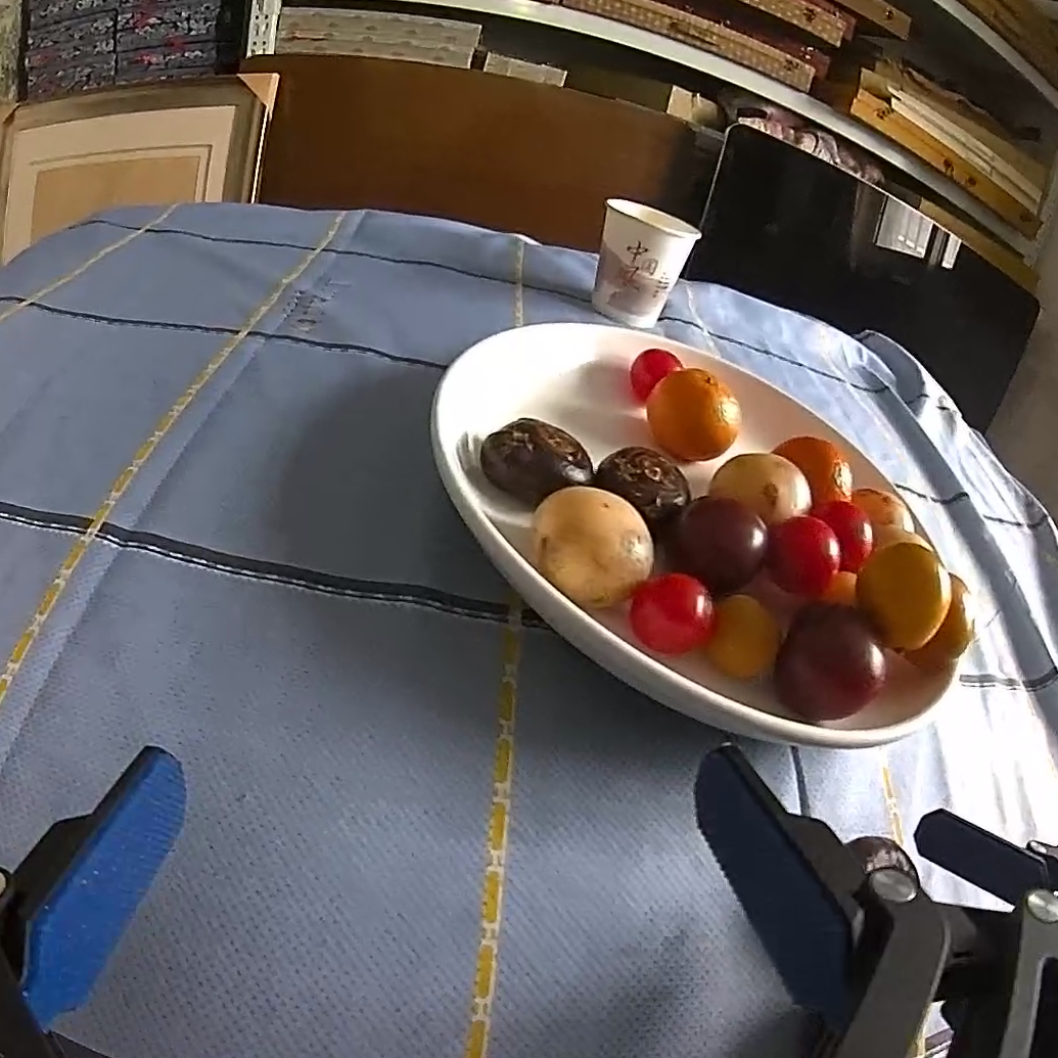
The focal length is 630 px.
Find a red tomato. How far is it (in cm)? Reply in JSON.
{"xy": [672, 609], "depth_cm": 18.9}
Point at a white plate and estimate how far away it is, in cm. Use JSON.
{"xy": [563, 374], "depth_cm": 30.7}
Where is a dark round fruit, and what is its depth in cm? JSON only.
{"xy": [717, 540], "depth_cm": 20.8}
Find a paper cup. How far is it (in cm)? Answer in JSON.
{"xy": [643, 244], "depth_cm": 37.9}
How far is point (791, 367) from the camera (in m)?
0.451
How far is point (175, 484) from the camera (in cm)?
23.5
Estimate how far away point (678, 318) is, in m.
0.455
